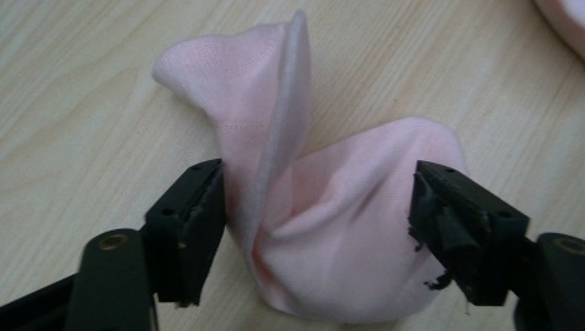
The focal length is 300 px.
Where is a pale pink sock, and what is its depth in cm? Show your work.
Location: (318, 206)
Edge pixels: (228, 211), (418, 118)
Span in the image = sqrt((418 - 228)**2 + (211 - 118)**2) = 212 px
True span ~ 7.0 cm
Depth = focal length * true span / span in the image = 300 * 7.0 / 212 = 9.9 cm
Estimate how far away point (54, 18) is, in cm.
14.2
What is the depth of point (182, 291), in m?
0.07
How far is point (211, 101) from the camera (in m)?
0.10
